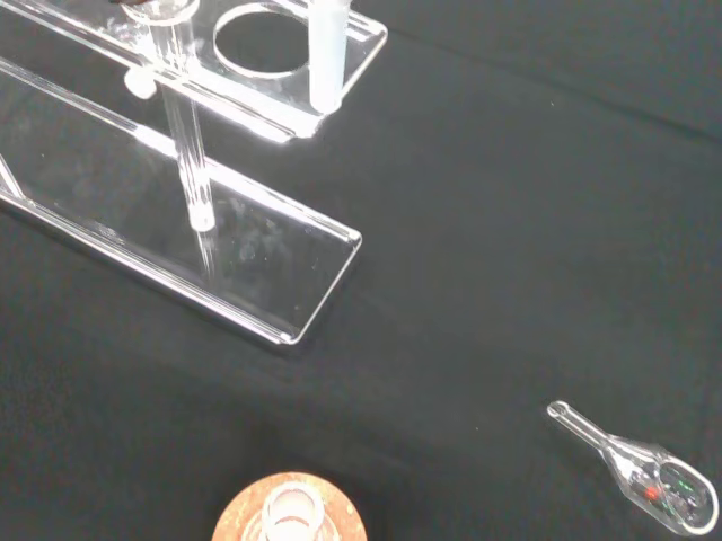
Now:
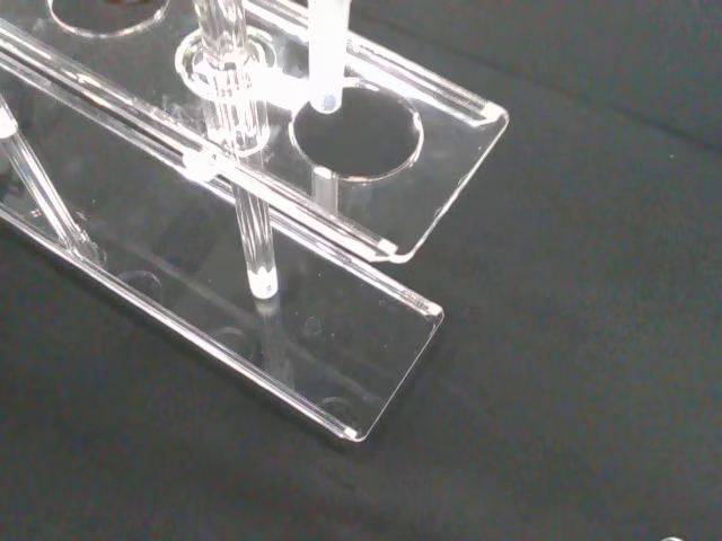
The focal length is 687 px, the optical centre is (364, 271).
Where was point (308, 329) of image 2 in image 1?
[243, 255]
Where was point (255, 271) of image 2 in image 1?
[193, 202]
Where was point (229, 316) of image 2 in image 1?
[172, 248]
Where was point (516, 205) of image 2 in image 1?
[422, 149]
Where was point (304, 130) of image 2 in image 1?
[222, 40]
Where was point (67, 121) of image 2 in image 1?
[13, 89]
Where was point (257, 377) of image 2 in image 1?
[198, 296]
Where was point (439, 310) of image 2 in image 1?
[358, 235]
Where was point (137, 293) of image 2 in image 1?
[86, 232]
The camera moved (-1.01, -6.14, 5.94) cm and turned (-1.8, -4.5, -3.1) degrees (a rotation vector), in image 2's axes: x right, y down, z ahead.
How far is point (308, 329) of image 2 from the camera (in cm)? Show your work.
Same point in image 1: (243, 255)
Lens distortion: small
Corrected for the turn = (243, 255) rotated by (1.8, 4.5, 3.1) degrees = (299, 229)
Shift in y = 229 - 329 = -100 px
Pixels from centre = 229 - 271 = -42 px
Depth = (focal length * move down - pixels from centre * move ahead) / shift = (687 * (-6.14) - (-42) * 5.94) / (-100) = (-4218.18 - (-249.48)) / (-100) = -3968.7 / (-100) = 39.7 cm
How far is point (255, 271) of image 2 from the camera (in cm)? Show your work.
Same point in image 1: (193, 202)
Lens distortion: small
Corrected for the turn = (193, 202) rotated by (1.8, 4.5, 3.1) degrees = (253, 174)
Shift in y = 174 - 271 = -97 px
Pixels from centre = 174 - 271 = -97 px
Depth = (focal length * move down - pixels from centre * move ahead) / shift = (687 * (-6.14) - (-97) * 5.94) / (-97) = (-4218.18 - (-576.18)) / (-97) = -3642 / (-97) = 37.5 cm
